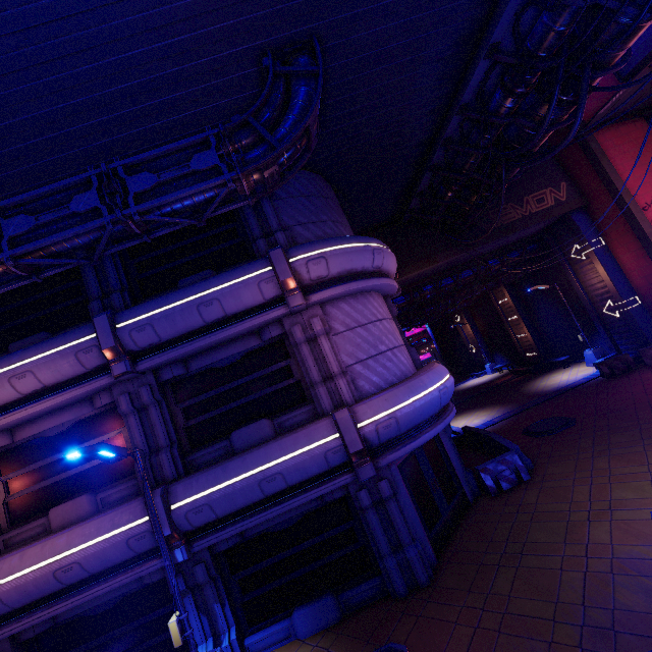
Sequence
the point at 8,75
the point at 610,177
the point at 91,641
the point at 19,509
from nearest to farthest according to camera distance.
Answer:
the point at 8,75 → the point at 91,641 → the point at 19,509 → the point at 610,177

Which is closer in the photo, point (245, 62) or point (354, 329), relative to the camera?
point (245, 62)

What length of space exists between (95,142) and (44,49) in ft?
6.70

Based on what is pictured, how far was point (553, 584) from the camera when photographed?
21.7 ft

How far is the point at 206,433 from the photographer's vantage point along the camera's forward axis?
9.23 m

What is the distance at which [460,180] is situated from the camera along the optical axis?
13258 millimetres

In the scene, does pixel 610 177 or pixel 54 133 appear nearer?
pixel 54 133

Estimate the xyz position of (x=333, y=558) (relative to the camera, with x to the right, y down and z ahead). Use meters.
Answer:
(0.20, 6.15, 8.62)

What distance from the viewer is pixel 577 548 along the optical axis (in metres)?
7.27

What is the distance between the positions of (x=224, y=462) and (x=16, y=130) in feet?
27.9

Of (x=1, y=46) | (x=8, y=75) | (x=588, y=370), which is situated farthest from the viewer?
(x=588, y=370)

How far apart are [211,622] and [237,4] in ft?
44.8

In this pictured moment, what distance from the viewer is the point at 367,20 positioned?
7488 millimetres

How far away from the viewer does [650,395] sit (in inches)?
524

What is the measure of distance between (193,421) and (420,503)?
691 centimetres

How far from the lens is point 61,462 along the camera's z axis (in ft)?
29.6

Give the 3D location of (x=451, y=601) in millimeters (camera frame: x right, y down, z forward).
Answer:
(2803, 6138, 7262)

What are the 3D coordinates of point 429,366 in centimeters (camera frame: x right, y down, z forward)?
(352, 137, 1109)

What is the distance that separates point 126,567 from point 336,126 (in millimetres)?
13311

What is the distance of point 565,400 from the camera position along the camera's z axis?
16.8 m

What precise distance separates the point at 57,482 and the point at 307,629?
7.64 m

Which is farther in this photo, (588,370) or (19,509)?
(588,370)

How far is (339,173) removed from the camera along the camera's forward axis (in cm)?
1260
